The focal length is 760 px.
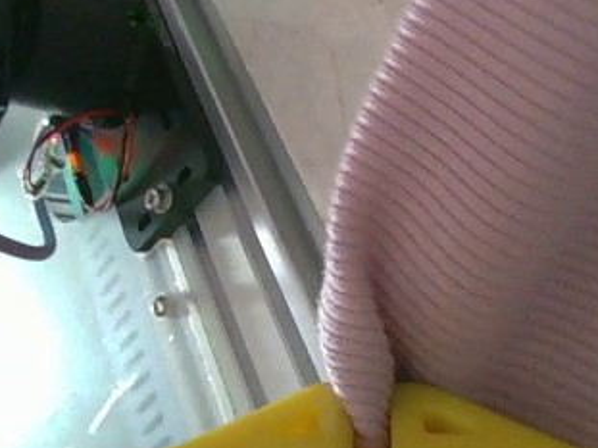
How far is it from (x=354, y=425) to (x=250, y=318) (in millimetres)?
241

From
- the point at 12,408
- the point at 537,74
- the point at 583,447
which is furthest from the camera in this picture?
the point at 12,408

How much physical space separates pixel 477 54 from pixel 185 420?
295 millimetres

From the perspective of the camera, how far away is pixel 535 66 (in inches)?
2.87

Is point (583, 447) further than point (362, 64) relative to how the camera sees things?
No

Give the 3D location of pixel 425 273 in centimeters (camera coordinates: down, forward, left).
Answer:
(0.5, 8.3, -1.4)

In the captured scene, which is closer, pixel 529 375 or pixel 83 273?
pixel 529 375

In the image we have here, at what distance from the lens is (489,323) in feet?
0.282

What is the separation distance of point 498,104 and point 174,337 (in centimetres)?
29.7

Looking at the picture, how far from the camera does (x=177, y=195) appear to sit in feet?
1.145

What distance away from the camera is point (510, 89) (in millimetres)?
74

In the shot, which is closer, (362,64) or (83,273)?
(362,64)

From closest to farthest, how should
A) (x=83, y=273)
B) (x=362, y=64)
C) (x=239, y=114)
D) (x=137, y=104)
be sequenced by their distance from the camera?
(x=362, y=64) < (x=239, y=114) < (x=137, y=104) < (x=83, y=273)

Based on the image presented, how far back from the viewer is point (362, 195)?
0.081 m

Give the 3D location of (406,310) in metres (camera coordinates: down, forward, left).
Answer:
(0.010, 0.086, -0.012)

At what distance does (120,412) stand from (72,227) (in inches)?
4.27

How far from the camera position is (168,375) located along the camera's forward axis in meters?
0.356

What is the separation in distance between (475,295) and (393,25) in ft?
0.694

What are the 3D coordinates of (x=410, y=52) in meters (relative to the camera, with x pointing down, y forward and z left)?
(-0.018, 0.076, -0.012)

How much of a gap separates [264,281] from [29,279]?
201mm

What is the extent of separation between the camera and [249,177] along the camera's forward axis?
1.078 feet

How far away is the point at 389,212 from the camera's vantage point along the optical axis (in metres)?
0.082

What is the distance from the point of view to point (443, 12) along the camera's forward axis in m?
0.074
